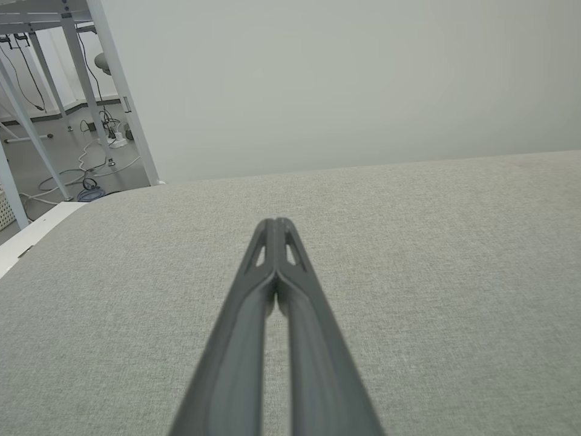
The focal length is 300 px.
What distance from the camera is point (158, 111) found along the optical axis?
63.5 centimetres

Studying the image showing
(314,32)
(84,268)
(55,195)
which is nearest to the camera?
(84,268)

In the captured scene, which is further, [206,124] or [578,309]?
[206,124]

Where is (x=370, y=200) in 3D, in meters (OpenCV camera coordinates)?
(0.097, -0.022, 0.371)

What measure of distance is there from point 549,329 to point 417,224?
135 mm

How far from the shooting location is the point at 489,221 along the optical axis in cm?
32.2

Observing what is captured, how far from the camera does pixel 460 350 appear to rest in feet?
0.707

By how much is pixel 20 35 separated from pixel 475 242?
2629 millimetres

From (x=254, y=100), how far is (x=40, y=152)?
105.4 centimetres

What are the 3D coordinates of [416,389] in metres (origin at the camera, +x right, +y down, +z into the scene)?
(0.081, 0.111, 0.198)

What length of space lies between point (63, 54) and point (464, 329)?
2982 millimetres

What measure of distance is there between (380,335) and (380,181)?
240 mm

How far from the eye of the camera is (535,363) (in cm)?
20.6

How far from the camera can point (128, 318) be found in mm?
250

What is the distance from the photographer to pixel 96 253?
0.328m

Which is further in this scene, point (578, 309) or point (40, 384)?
point (578, 309)

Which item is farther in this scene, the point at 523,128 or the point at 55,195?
the point at 55,195

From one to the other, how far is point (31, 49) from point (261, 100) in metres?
2.234

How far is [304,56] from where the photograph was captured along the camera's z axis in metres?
0.579

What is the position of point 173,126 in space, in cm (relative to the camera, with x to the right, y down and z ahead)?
(-27.2, -21.3, 65.7)

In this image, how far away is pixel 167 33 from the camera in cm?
54.2

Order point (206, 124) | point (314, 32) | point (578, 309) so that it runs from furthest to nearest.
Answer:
point (206, 124) > point (314, 32) > point (578, 309)

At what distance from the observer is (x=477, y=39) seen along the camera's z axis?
572mm
